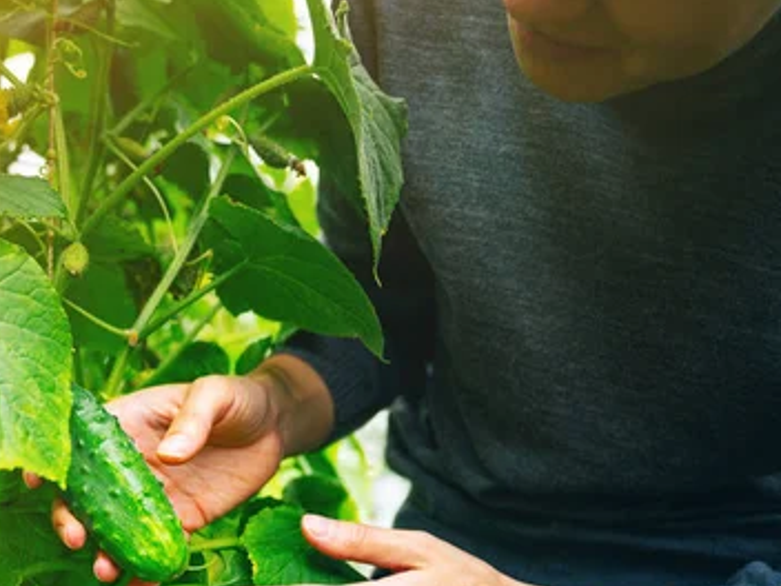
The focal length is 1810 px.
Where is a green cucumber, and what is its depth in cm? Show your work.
Position in the image: (120, 496)
Edges: (74, 385), (165, 580)
Size in the image = sqrt((165 - 74)**2 + (580 - 385)**2) = 215 px
Actual size ~ 9.6 cm
Depth = focal length * actual size / size in the image = 1810 * 9.6 / 215 = 80.8 cm
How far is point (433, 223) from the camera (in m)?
1.071
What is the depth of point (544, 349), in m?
1.059
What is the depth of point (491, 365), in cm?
109.0
